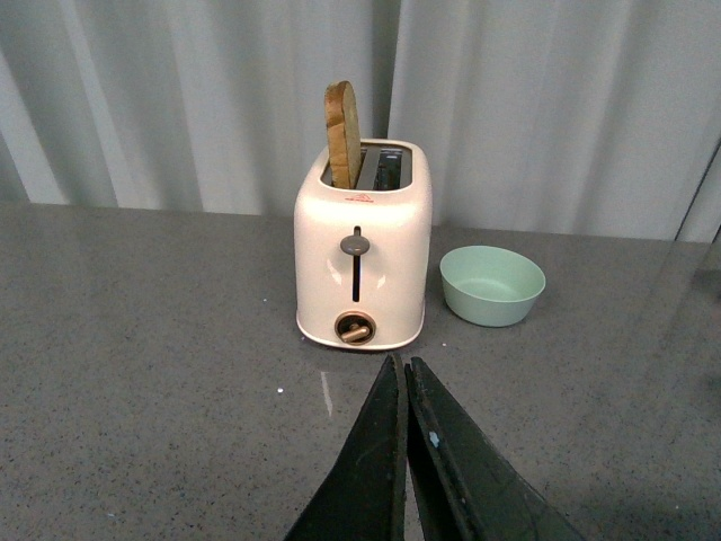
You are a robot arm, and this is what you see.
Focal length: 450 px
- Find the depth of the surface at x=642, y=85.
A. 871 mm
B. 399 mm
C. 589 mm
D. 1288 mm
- C. 589 mm
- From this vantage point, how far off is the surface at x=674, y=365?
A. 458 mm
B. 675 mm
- A. 458 mm
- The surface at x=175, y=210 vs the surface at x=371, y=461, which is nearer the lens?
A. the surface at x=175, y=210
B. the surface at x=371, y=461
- B. the surface at x=371, y=461
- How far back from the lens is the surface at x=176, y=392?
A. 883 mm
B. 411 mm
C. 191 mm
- B. 411 mm
